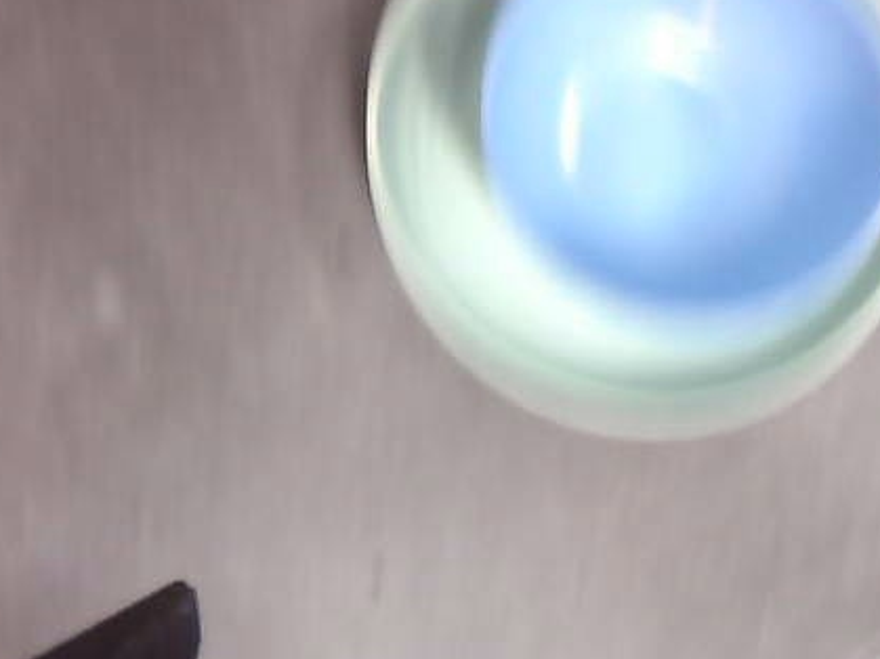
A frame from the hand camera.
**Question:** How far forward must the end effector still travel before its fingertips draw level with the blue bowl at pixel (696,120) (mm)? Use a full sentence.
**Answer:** The approach depth from the fingertips to the blue bowl at pixel (696,120) is about 257 millimetres.

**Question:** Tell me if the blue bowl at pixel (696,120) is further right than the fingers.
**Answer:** Yes.

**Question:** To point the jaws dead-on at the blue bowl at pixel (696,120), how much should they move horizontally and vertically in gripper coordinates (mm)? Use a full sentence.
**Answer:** Move the gripper 51 millimetres to the right and 36 millimetres up.

